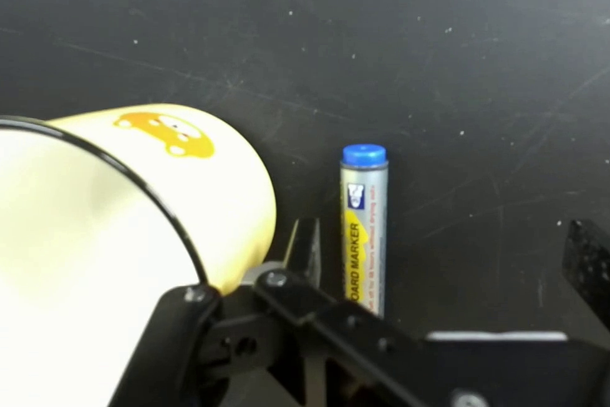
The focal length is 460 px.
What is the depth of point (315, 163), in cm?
19.4
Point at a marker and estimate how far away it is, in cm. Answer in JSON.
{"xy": [365, 225], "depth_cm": 17.9}
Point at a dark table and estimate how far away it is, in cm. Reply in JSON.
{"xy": [489, 101], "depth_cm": 18.0}
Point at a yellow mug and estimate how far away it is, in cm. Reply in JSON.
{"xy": [232, 183], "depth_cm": 16.4}
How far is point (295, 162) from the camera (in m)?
0.19
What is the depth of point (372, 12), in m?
0.17
